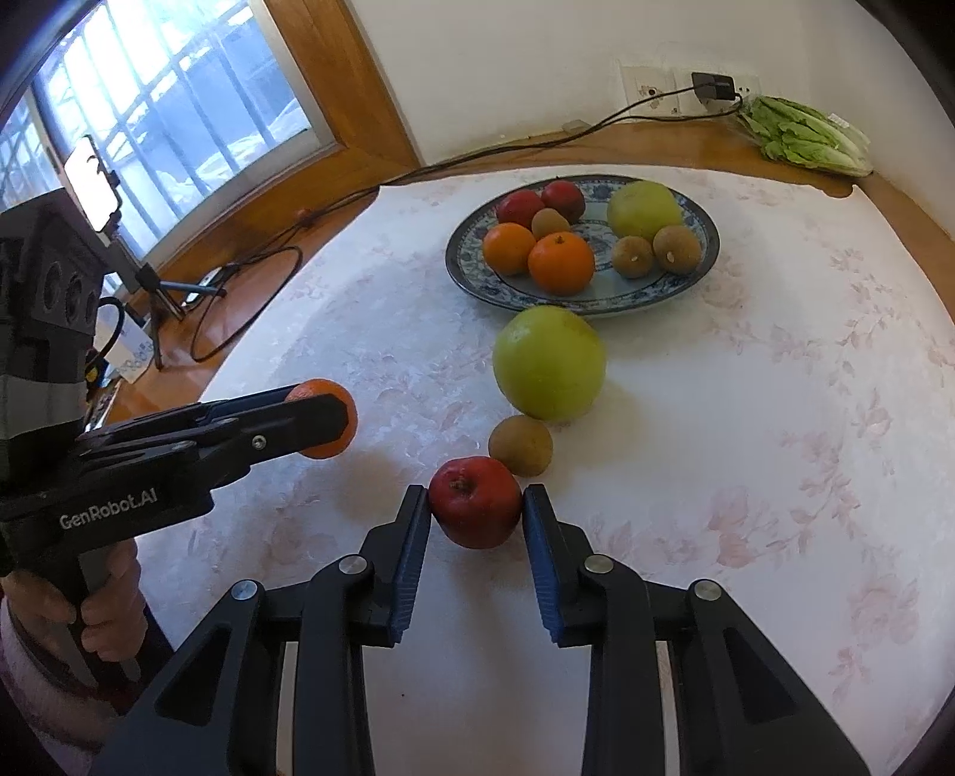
The estimated width of the red apple at pixel [474, 505] is one inch.
Between the red apple at pixel [474, 505] and the kiwi at pixel [521, 445], the nearer to the camera turns out to be the red apple.
The estimated distance from the large green apple at pixel [550, 370] to the red apple at pixel [474, 505] is two inches.
